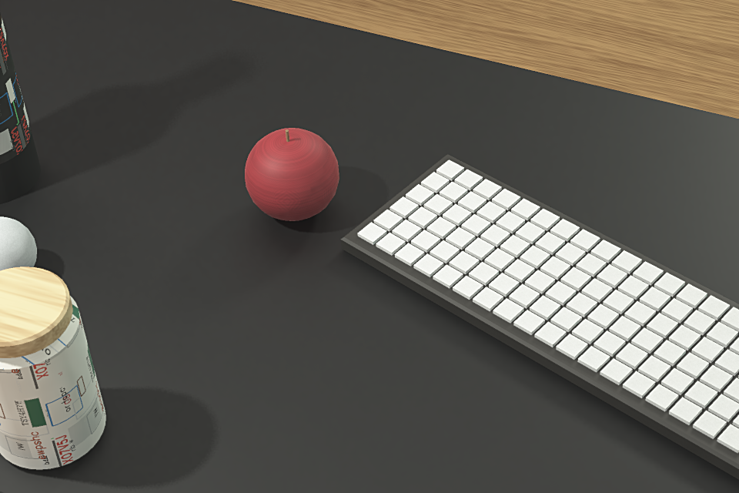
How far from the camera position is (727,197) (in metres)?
1.226

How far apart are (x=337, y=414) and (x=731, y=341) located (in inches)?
11.19

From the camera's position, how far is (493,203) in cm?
121.1

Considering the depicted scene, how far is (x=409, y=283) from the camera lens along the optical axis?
1165 millimetres

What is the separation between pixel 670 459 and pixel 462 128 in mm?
382

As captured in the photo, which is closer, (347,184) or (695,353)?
(695,353)

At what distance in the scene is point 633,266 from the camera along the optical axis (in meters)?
1.152

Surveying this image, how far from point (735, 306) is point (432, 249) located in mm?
230

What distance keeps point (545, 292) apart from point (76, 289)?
0.359m

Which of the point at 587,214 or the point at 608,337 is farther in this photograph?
the point at 587,214

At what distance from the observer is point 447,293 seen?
1146 millimetres

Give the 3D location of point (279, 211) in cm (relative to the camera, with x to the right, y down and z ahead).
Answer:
(-7.0, -2.7, 120.1)

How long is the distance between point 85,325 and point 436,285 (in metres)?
0.265

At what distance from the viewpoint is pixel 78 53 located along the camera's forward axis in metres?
1.414

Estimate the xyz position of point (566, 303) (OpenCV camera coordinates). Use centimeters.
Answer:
(14.4, 4.1, 113.2)

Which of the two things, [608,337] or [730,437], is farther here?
[608,337]

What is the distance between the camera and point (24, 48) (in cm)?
142.4

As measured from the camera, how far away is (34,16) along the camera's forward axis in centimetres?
146.1

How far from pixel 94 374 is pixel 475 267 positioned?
29.8cm

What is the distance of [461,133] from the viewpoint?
1302 mm

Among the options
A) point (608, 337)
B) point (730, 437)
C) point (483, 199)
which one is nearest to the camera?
point (730, 437)

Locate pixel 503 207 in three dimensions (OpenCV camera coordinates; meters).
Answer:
(0.105, -0.030, 1.210)

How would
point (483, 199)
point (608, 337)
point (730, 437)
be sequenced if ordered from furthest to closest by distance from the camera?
1. point (483, 199)
2. point (608, 337)
3. point (730, 437)
